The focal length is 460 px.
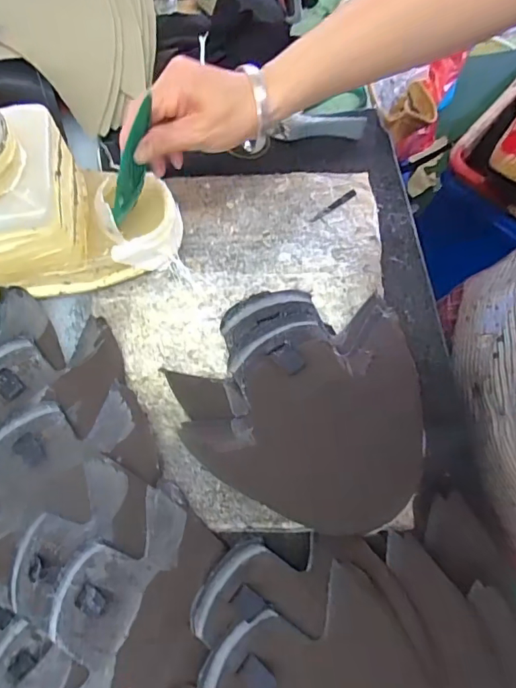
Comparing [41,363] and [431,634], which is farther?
[41,363]

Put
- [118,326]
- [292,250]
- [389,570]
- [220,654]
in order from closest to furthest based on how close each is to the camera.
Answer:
1. [220,654]
2. [389,570]
3. [118,326]
4. [292,250]

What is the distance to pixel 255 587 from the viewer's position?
359mm

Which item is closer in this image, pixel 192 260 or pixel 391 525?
pixel 391 525

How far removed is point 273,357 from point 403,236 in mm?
192

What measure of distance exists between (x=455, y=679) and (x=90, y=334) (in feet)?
1.31

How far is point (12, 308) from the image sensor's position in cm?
40.7

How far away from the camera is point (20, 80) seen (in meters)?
0.46

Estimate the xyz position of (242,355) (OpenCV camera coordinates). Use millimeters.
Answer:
(-17, 12, 404)

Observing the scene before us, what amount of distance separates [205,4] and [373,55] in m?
0.30

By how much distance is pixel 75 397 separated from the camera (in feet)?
1.27

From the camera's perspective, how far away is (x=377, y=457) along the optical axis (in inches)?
16.06

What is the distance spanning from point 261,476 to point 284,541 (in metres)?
0.06

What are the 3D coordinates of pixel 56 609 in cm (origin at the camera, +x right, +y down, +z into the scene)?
(-16.4, 21.7, 33.3)

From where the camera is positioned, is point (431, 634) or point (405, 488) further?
point (405, 488)

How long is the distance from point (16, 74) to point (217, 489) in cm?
45.7

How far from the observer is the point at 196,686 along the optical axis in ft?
1.09

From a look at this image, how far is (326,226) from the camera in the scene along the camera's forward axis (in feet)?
1.57

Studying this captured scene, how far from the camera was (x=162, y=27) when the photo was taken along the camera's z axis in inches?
19.49

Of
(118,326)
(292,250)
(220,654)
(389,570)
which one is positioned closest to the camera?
(220,654)

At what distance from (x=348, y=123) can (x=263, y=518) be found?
399 millimetres

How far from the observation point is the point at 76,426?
378mm

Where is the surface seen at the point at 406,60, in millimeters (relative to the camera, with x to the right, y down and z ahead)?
(99, -197, 367)
